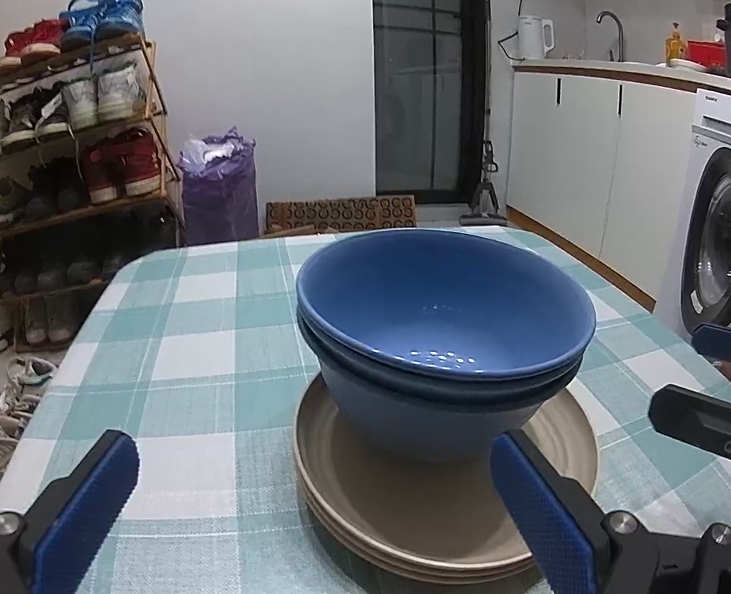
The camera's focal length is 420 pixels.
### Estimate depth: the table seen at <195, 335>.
15.6 inches.

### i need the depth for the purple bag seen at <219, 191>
36.7 inches.

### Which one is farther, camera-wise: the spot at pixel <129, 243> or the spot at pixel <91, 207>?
The spot at pixel <129, 243>.

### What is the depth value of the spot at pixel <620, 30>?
60.2 inches.

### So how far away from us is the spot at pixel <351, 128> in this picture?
49.6 inches.

